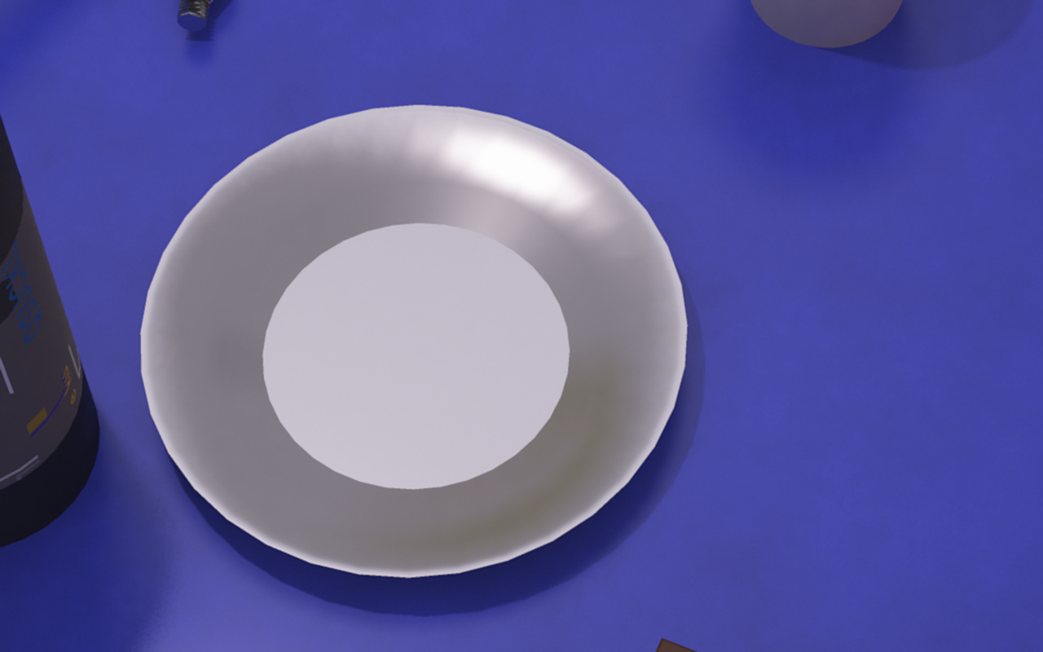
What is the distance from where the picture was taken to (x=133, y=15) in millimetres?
1066

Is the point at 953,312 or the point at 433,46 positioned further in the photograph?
the point at 433,46

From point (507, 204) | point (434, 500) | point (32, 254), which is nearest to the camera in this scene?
point (32, 254)

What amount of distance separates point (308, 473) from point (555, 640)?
10.8 cm

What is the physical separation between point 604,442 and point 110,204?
221 mm

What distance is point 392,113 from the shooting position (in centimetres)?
101.3

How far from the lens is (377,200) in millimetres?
1008

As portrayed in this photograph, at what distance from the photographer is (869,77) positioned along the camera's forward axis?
3.422 ft

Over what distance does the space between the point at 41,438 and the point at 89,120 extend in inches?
7.04

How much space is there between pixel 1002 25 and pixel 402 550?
1.095 feet

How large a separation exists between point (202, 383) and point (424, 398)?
81 millimetres

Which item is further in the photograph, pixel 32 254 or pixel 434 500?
pixel 434 500

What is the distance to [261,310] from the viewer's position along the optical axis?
3.239 feet

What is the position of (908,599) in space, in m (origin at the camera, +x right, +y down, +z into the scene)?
(0.136, 0.096, 0.928)

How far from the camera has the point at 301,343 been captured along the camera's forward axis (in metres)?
0.981

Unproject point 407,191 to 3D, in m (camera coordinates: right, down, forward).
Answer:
(-0.043, -0.051, 1.009)

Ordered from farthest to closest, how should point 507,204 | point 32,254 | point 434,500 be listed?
point 507,204 → point 434,500 → point 32,254

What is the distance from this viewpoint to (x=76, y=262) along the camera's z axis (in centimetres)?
100.6

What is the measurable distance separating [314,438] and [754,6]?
10.19 inches

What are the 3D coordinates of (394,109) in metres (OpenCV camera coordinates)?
(-0.049, -0.083, 1.014)

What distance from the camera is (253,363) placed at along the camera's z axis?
3.202 ft

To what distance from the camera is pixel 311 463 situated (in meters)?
0.955
